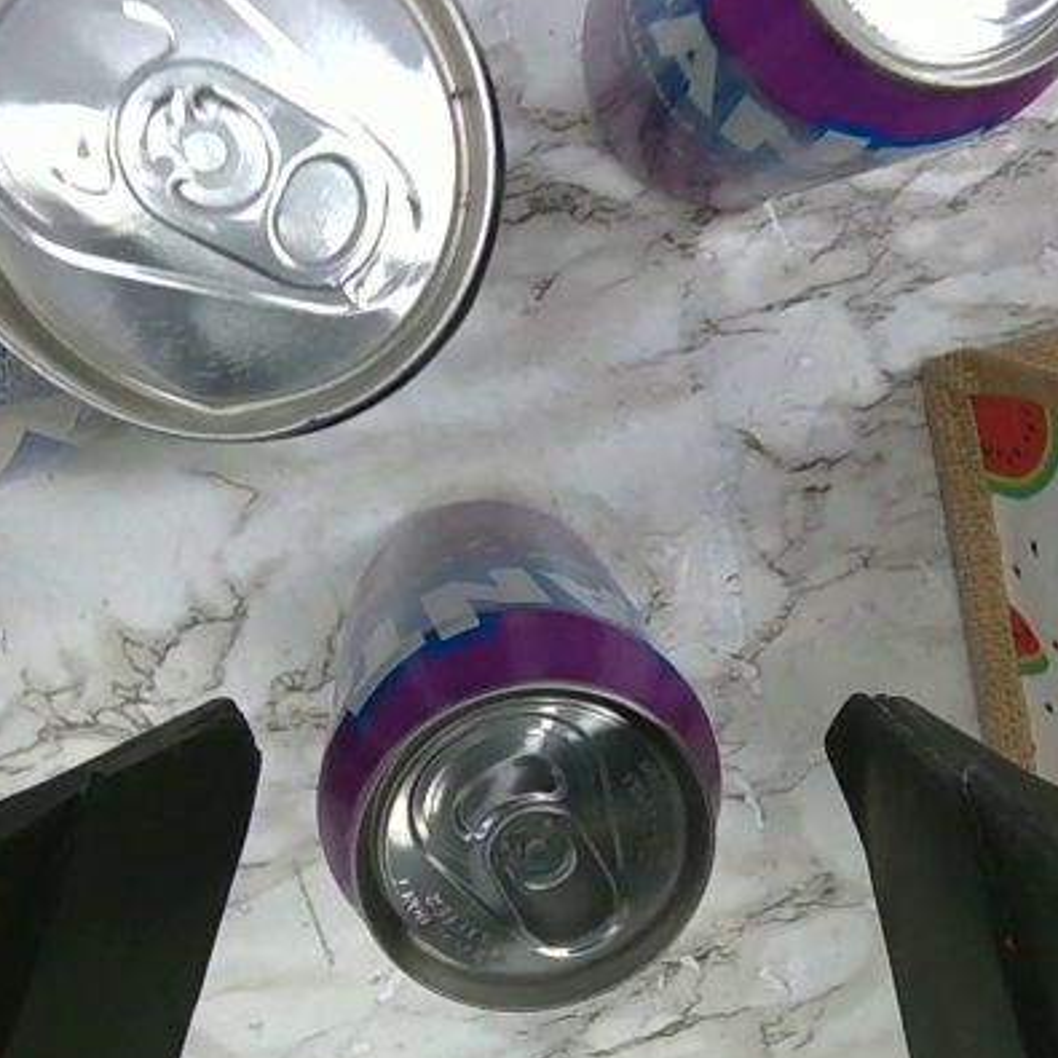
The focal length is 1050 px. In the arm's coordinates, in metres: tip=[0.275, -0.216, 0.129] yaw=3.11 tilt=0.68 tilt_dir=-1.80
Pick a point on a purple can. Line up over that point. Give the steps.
Purple can: pixel (520, 818)
Where the gripper would land: (550, 720)
Offset right in the image ≈ -0.005 m
Offset up in the image ≈ -0.014 m
Image right, in the arm's axes = (cos(yaw), sin(yaw)) = (cos(3.11), sin(3.11)) = (-1.000, 0.032)
Image up, in the arm's axes = (-sin(yaw), cos(yaw)) = (-0.032, -1.000)
Move = offset right × image right + offset up × image up = -0.005 × (-1.000, 0.032) + (-0.014) × (-0.032, -1.000) = (0.005, 0.014) m
New position = tip + move = (0.275, -0.216) + (0.005, 0.014) = (0.280, -0.202) m
Length of the move = √(0.005² + 0.014²) = 0.015 m
Lined up already (within 0.02 m)? 0.015 < 0.02, so yes
